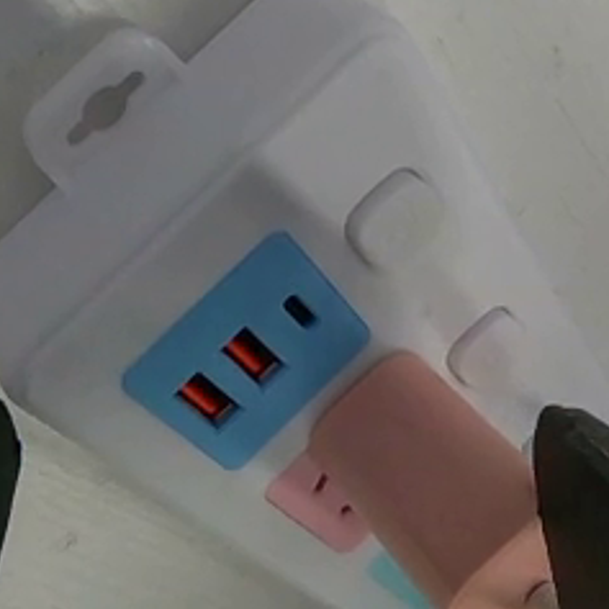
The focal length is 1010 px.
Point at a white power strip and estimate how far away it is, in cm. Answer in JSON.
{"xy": [271, 214], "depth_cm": 15.1}
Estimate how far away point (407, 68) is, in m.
0.153
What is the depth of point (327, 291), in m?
0.161
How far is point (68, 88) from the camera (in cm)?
15.6
